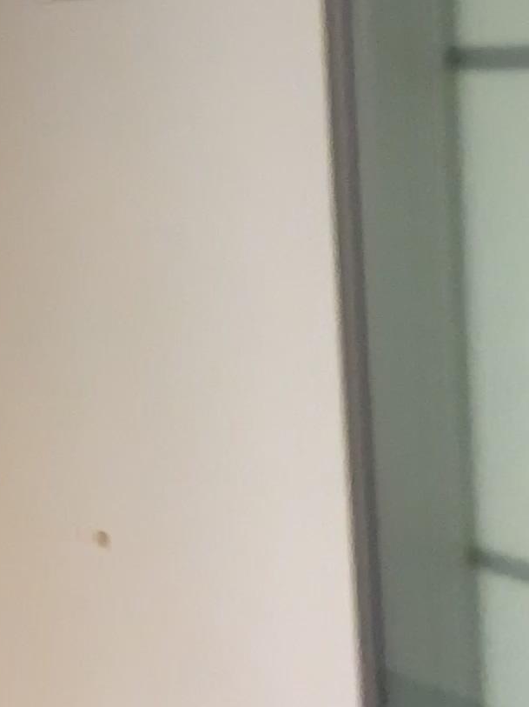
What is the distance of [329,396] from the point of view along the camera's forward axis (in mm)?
932

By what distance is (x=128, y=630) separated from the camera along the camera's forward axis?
113 centimetres

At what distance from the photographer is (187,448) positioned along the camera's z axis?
1.04 metres

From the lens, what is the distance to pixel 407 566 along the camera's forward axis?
0.97 metres

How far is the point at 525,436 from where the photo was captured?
97cm

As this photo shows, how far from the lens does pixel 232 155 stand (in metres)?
0.94

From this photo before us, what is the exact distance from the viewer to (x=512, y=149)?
3.04 feet

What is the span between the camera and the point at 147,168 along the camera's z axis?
1000 mm

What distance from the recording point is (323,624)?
983 mm
